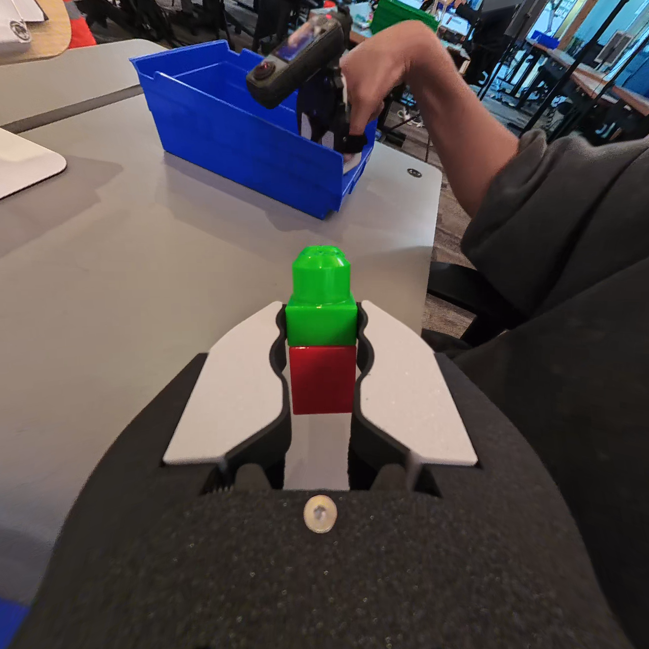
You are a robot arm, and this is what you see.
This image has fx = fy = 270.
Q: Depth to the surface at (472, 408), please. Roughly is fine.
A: About 0.07 metres.
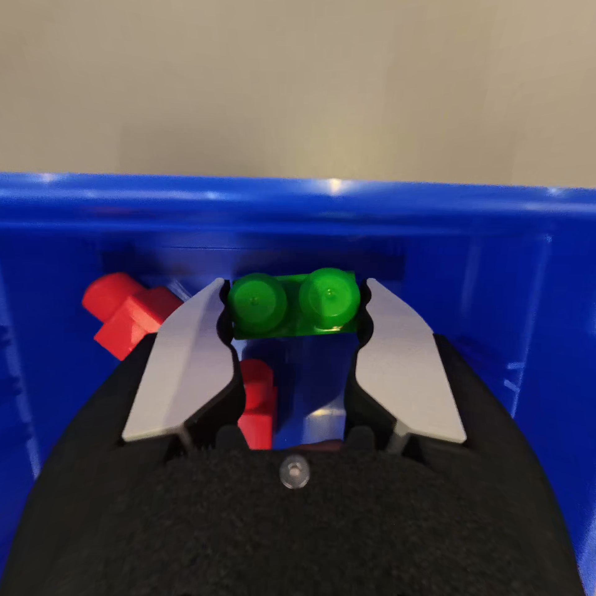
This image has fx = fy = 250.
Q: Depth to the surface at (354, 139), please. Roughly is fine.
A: About 0.14 metres.
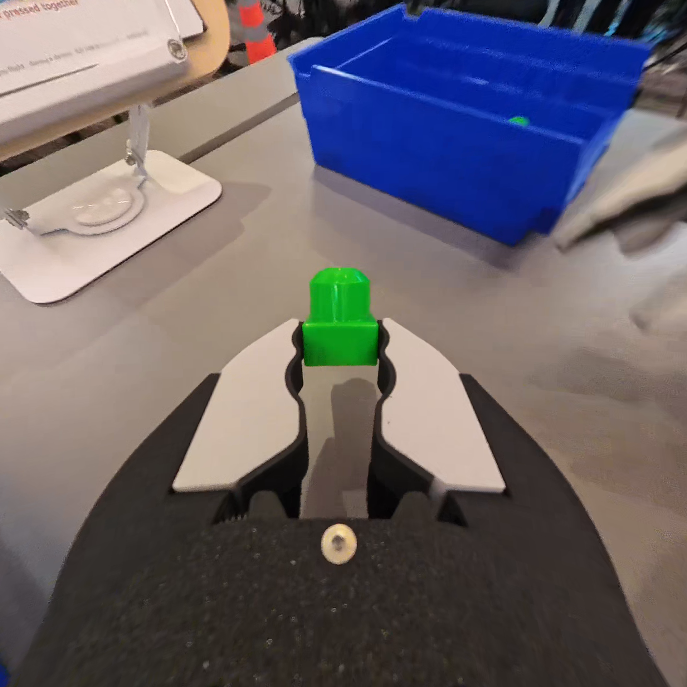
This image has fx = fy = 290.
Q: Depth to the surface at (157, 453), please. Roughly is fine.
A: About 0.07 metres.
